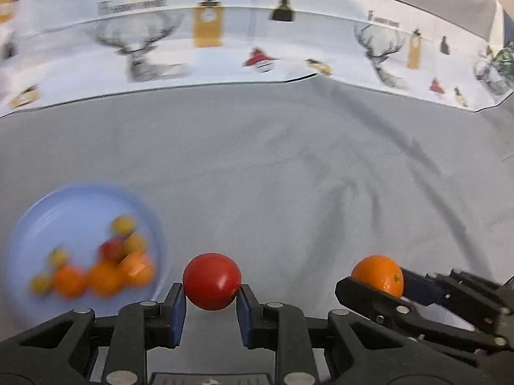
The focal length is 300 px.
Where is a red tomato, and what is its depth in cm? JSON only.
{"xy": [211, 277], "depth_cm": 13.9}
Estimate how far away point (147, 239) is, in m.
0.344
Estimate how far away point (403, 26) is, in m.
0.575
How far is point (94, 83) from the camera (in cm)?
49.4
